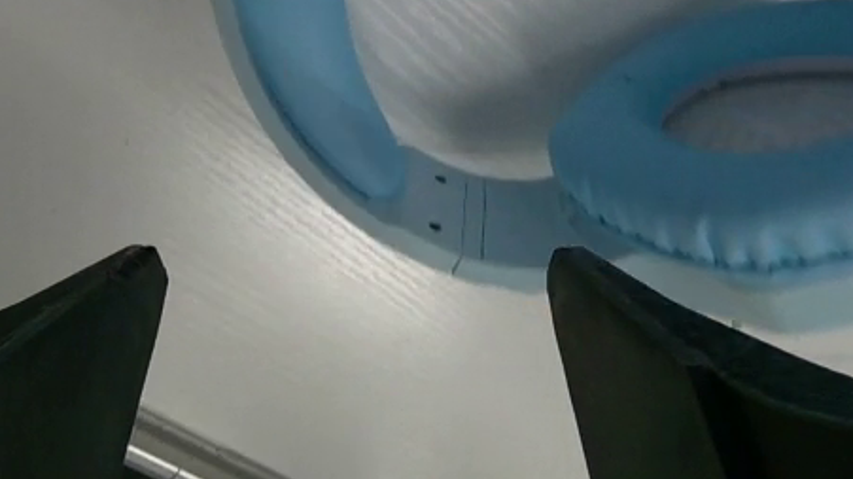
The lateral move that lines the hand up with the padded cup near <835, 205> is 9.7 cm right.
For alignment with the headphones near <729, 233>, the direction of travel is right.
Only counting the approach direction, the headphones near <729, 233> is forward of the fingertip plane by 0.7 cm.
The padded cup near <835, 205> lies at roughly 14.7 cm from the camera.
